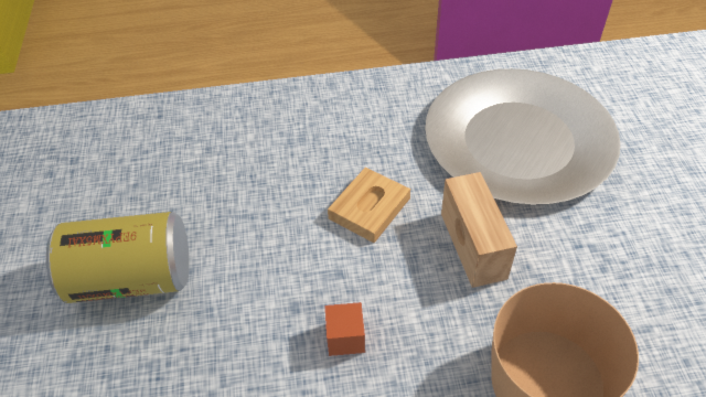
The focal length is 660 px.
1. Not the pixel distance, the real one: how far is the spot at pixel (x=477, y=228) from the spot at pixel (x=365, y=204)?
approximately 0.129 m
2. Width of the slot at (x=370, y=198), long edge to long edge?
approximately 0.018 m
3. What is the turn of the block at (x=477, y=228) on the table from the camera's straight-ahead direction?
approximately 12°
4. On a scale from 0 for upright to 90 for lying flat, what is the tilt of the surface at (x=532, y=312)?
approximately 7°
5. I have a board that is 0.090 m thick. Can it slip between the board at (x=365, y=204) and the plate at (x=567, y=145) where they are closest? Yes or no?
no
